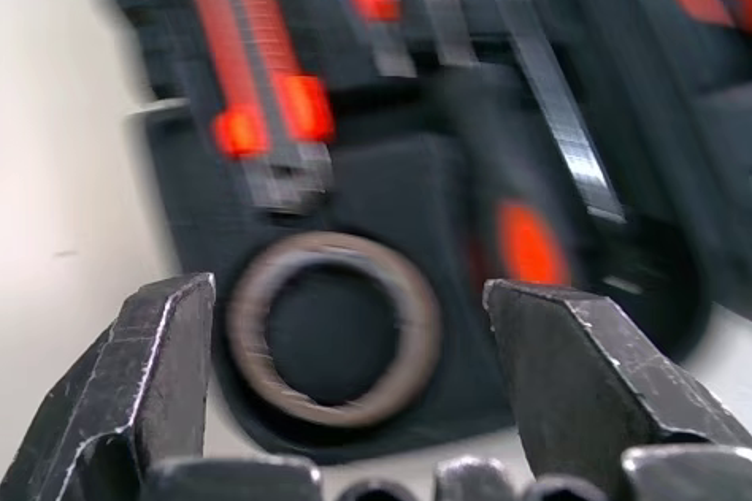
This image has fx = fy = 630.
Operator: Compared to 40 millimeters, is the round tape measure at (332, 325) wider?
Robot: Yes.
